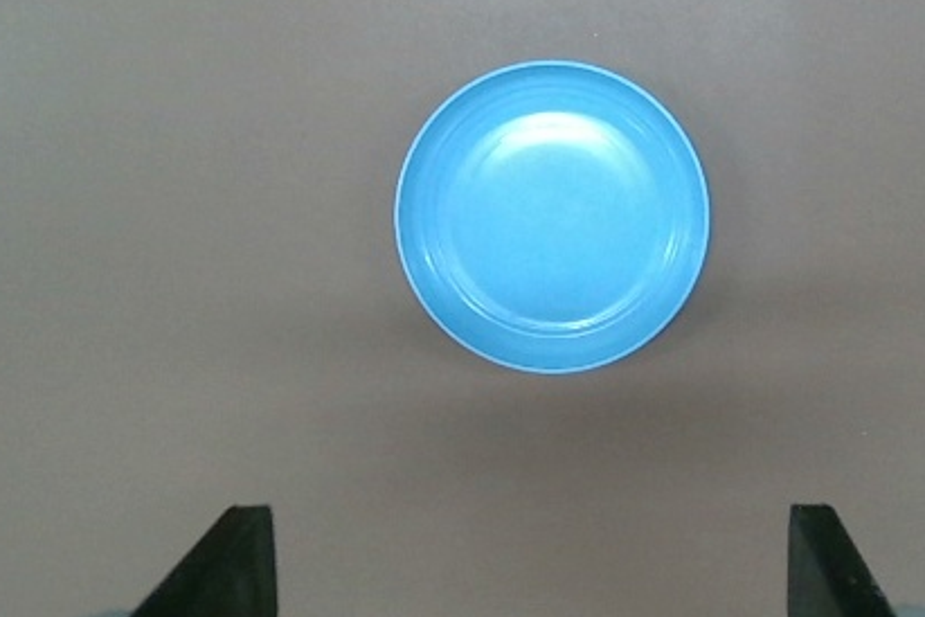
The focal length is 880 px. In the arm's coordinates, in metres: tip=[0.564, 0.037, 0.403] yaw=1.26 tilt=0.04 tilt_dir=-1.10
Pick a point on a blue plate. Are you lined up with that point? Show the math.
Blue plate: at (550, 219)
Going straight down, the gripper lands at: (592, 218)
Offset right in the image ≈ -0.027 m
Offset up in the image ≈ 0.000 m
Image right, in the arm's axes = (cos(yaw), sin(yaw)) = (cos(1.26), sin(1.26)) = (0.306, 0.952)
Image up, in the arm's axes = (-sin(yaw), cos(yaw)) = (-0.952, 0.306)
Move = offset right · image right + offset up · image up = -0.027 · (0.306, 0.952) + 0.000 · (-0.952, 0.306) = (-0.008, -0.026) m
Target = tip + move = (0.564, 0.037) + (-0.008, -0.026) = (0.556, 0.011) m
Length of the move = √((-0.008)² + (-0.026)²) = 0.027 m
Lined up (within 0.02 m)? 0.027 ≥ 0.02, so no
